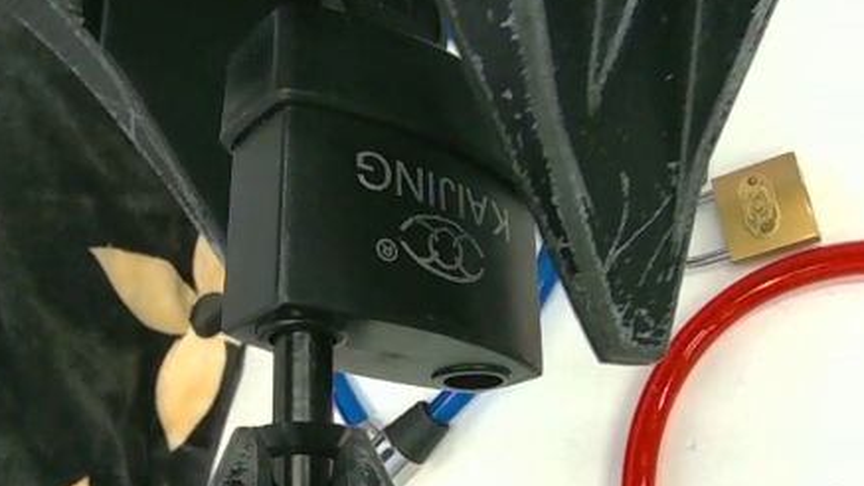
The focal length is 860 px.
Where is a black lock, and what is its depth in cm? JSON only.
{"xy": [378, 243], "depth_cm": 11.7}
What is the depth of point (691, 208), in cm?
12.0
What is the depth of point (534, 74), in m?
0.097
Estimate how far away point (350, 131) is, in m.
0.120
